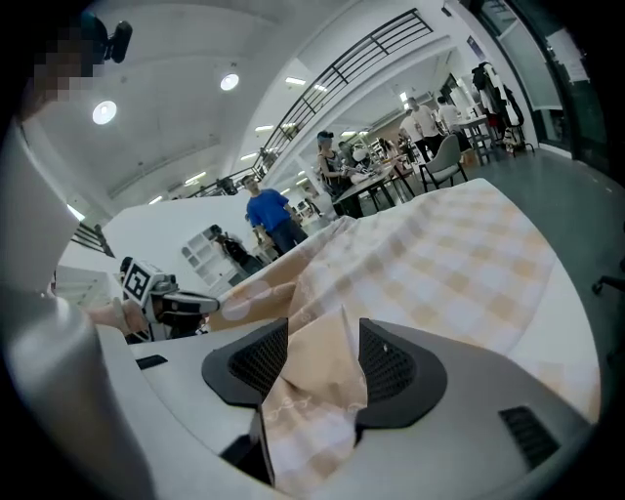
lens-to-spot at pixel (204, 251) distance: 2.9 meters
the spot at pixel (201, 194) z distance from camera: 4.3 meters
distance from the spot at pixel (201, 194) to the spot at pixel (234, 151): 2.9 meters
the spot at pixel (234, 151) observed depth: 5.5 meters
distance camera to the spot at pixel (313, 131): 3.6 meters
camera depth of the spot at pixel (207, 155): 5.2 meters
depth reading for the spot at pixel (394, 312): 0.2 meters
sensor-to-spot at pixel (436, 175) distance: 1.2 meters
